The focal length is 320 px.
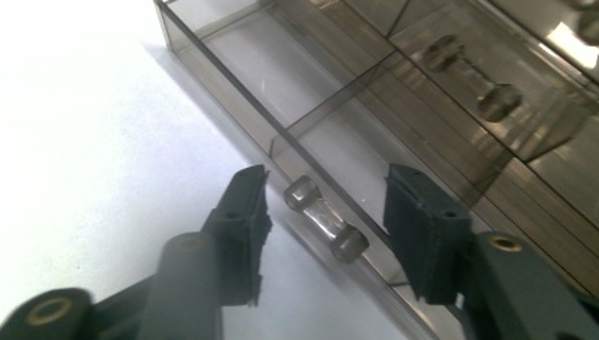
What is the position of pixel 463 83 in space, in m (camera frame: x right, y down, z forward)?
(0.056, -0.030, 0.108)

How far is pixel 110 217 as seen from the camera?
116mm

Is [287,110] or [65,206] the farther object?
[287,110]

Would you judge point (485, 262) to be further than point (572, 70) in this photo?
No

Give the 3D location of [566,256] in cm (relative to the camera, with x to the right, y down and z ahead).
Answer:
(9.5, 3.1, 11.1)

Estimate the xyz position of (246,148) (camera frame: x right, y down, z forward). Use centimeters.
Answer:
(-2.3, -1.0, 13.9)

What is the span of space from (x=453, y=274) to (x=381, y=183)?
7.6 centimetres

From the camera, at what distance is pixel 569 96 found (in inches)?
3.71

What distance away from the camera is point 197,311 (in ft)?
0.165

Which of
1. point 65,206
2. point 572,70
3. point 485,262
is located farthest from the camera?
point 65,206

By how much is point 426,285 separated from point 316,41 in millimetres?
140

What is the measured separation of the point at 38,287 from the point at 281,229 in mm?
84

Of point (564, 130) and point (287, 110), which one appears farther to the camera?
point (287, 110)

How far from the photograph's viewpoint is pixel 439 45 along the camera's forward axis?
10.7 centimetres

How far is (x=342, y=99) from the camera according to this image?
15.6cm

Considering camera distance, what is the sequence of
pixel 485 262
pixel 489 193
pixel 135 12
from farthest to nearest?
pixel 135 12 → pixel 489 193 → pixel 485 262

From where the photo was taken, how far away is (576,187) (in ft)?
0.350

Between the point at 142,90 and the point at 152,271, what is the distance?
80mm

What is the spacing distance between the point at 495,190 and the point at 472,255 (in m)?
0.082

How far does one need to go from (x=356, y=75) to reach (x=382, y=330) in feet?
0.396

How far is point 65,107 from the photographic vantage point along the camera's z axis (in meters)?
0.131

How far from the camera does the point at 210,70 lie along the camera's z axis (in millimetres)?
147

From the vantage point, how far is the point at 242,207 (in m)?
0.075
